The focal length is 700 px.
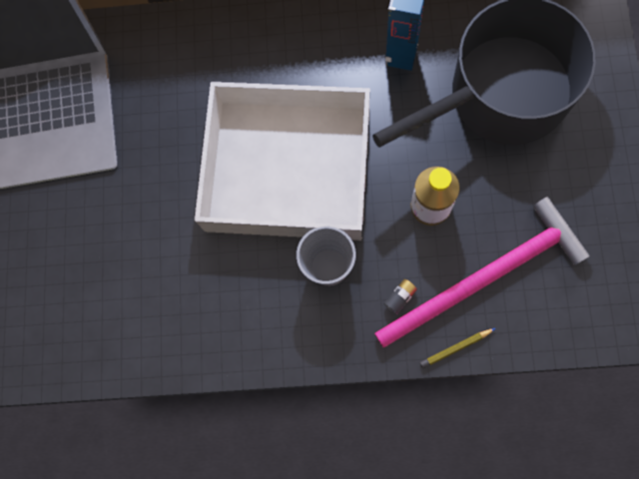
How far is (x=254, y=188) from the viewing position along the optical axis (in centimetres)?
114.0

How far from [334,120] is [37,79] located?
518mm

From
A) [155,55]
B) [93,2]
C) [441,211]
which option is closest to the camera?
[441,211]

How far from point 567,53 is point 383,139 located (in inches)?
14.42

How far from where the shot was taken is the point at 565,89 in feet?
3.758

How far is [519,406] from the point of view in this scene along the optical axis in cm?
186.9

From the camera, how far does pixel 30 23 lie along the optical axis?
1115mm

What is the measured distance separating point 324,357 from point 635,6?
1667 mm

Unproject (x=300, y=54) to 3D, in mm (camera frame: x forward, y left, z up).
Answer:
(1194, 33, 317)

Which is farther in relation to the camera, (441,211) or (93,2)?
(93,2)

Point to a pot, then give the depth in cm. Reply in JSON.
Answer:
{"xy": [513, 74], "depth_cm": 115.7}

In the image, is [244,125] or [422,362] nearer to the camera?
[422,362]

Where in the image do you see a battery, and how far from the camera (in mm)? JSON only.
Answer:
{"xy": [400, 296], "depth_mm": 1062}

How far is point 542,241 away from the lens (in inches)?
42.05

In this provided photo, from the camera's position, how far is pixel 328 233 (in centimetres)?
103.9

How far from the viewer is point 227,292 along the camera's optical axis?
110.6 cm

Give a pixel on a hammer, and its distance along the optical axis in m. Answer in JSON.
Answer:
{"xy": [492, 271], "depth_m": 1.062}

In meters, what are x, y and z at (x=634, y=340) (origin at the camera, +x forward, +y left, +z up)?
(1.051, -0.474, -0.153)

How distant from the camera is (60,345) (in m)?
1.103

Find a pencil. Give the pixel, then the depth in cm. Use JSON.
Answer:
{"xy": [454, 348], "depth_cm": 105.4}

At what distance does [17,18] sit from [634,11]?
1.784 meters
